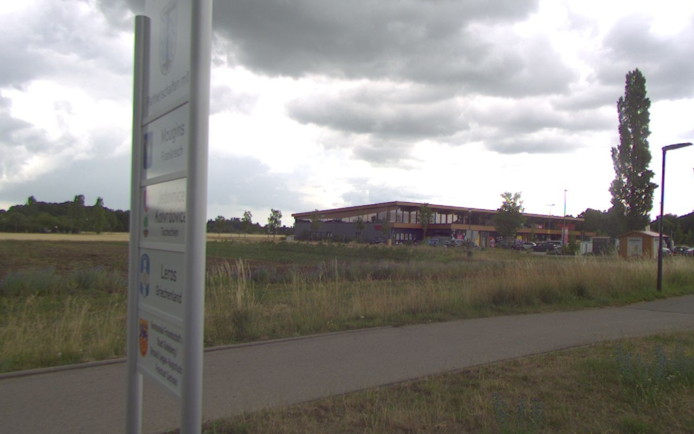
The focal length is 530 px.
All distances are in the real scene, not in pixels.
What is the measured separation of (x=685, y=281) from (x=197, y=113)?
18.9 m

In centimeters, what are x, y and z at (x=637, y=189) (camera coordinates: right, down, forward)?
(2763, -250, 5014)

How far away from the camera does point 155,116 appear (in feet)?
9.96

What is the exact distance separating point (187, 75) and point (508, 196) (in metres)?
62.4

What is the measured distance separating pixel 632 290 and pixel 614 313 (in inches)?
153

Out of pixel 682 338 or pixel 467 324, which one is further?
pixel 467 324

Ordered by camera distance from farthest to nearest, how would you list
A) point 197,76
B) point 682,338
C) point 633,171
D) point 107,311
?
point 633,171 → point 107,311 → point 682,338 → point 197,76

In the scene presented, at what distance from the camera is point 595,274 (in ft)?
44.8

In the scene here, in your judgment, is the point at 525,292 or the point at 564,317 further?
the point at 525,292

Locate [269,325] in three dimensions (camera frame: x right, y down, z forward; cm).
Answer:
(-124, 167, 836)

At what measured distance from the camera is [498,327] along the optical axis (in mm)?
8352

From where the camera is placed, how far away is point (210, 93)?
7.65ft

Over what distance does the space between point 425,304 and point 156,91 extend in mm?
7723

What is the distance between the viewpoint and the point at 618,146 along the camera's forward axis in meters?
50.8

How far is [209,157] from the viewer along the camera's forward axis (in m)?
2.34

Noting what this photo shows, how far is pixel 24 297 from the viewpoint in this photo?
13184 mm

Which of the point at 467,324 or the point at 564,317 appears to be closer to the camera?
the point at 467,324

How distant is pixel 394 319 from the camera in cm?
889

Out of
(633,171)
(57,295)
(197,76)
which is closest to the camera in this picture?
(197,76)

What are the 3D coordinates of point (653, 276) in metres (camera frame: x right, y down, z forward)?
(8.81, 1.66, 15.01)

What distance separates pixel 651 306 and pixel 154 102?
1222 cm

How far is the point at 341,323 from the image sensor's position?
836 cm

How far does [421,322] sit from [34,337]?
5925mm
